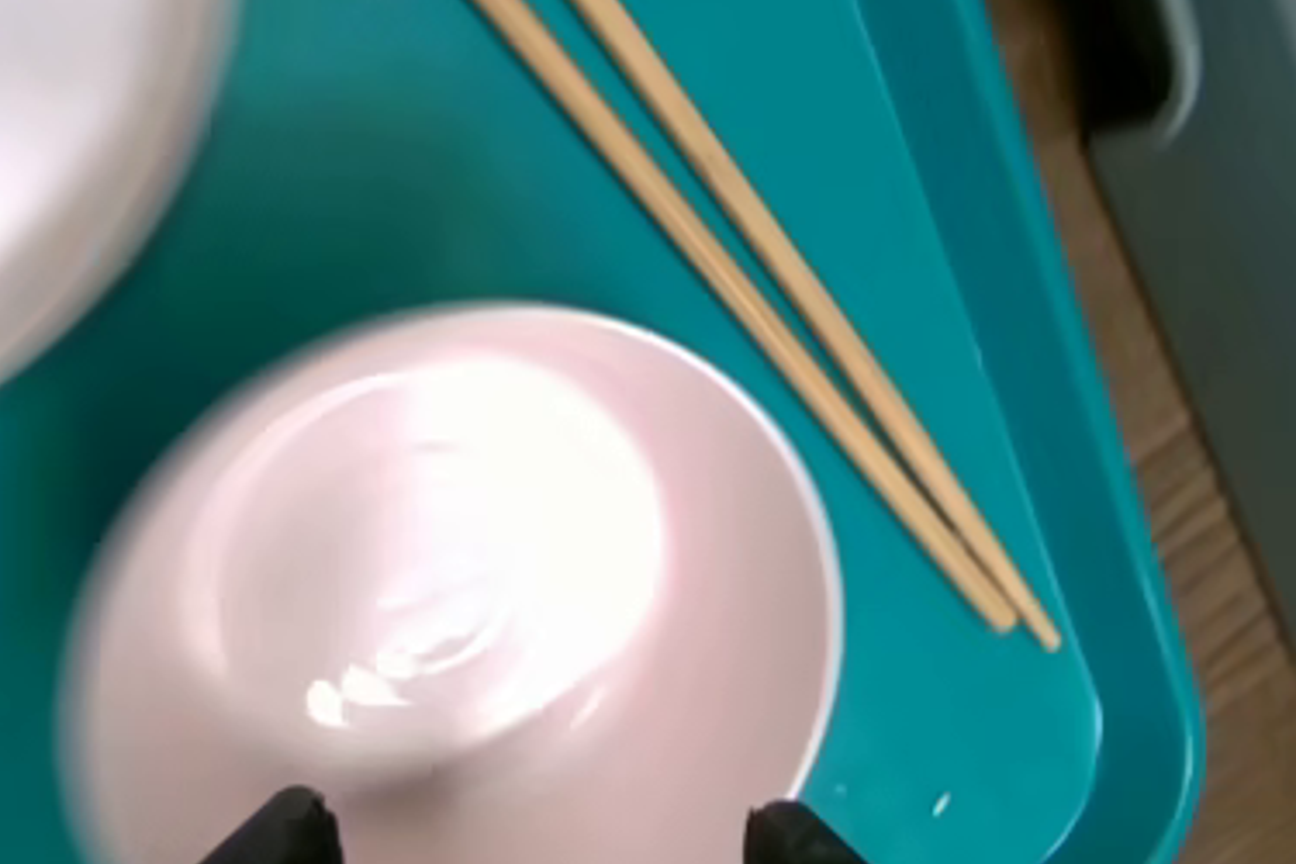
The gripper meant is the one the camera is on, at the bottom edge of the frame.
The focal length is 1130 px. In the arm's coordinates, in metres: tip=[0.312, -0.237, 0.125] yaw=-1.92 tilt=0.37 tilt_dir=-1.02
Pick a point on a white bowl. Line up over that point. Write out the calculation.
White bowl: at (461, 606)
Where the gripper would land: (388, 520)
Error right in the picture ≈ 0.014 m
Error up in the picture ≈ -0.018 m
Picture right, in the arm's axes = (cos(yaw), sin(yaw)) = (cos(-1.92), sin(-1.92)) = (-0.342, -0.940)
Picture up, in the arm's axes = (-sin(yaw), cos(yaw)) = (0.940, -0.342)
Move = error right × picture right + error up × picture up = 0.014 × (-0.342, -0.940) + (-0.018) × (0.940, -0.342) = (-0.022, -0.007) m
Goal = tip + move = (0.312, -0.237) + (-0.022, -0.007) = (0.290, -0.244) m
Length of the move = √((-0.022)² + (-0.007)²) = 0.023 m
Already lined up (within 0.02 m)? 0.023 ≥ 0.02, so no
